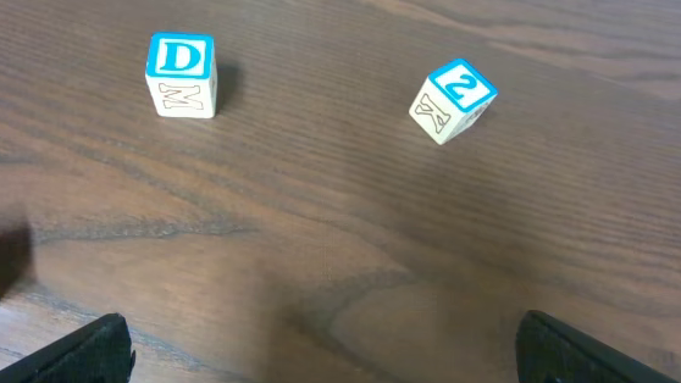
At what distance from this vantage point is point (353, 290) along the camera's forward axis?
0.183m

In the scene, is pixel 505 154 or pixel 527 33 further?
pixel 527 33

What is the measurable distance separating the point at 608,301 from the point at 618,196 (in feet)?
0.222

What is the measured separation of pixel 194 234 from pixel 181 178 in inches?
1.21

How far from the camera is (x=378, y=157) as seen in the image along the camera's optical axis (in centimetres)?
21.9

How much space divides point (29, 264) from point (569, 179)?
281 millimetres

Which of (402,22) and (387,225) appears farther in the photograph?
(402,22)

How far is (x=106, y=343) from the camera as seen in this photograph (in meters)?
0.084

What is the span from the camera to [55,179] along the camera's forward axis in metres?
0.179

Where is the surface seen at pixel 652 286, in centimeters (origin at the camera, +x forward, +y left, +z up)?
(21.6, -16.4, -5.0)

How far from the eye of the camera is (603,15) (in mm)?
323

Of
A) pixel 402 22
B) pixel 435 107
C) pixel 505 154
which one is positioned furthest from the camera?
pixel 402 22

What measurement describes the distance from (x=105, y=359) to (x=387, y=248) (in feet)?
0.444

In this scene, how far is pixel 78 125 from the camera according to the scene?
19.4cm

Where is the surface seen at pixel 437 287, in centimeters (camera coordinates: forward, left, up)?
(19.2, -4.6, -4.6)

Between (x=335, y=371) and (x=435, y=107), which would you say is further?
(x=435, y=107)

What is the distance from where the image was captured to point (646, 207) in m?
0.240

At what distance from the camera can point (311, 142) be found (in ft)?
0.708

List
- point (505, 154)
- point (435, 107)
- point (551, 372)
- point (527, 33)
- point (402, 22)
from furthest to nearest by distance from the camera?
point (527, 33), point (402, 22), point (505, 154), point (435, 107), point (551, 372)

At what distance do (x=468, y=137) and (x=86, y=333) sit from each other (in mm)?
214

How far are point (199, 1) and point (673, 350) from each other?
1.066 ft

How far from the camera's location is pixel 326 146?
216mm

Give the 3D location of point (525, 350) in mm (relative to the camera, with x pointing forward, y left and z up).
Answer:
(92, -42, -36)
